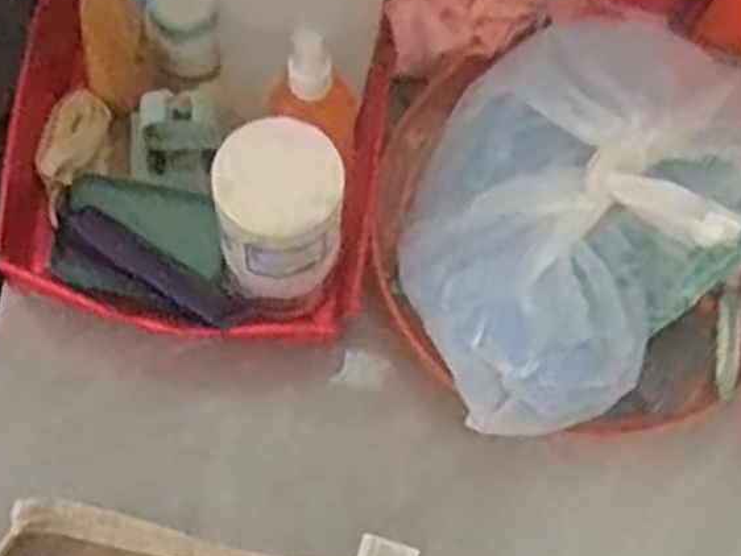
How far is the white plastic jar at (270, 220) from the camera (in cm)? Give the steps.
Edge pixels: (277, 116), (277, 300)
Actual size ~ 11.7 cm
Size in the image = 300 - 116 = 184 px
Focal length ~ 1020 px
Distance from the camera = focal length * actual size / size in the image = 1020 * 11.7 / 184 = 64.9 cm
